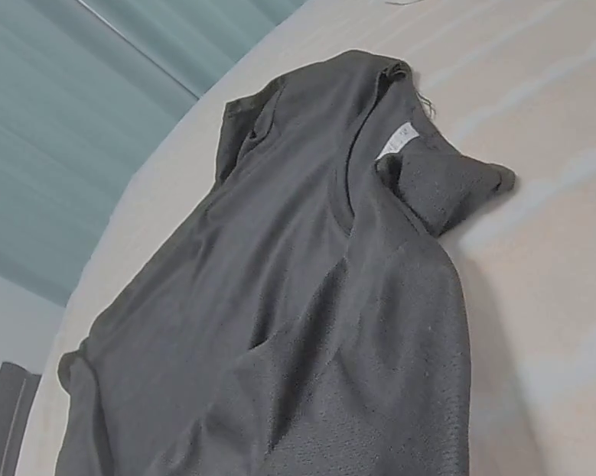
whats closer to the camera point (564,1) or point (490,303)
Point (490,303) is closer.
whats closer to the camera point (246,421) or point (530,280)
Point (530,280) is closer.
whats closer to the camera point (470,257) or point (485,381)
Point (485,381) is closer.
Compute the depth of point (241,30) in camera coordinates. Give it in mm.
Its depth is about 1585 mm.
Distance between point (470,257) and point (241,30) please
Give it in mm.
My estimate is 1681 mm.
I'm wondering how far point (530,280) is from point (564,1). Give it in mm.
I get 230 mm.
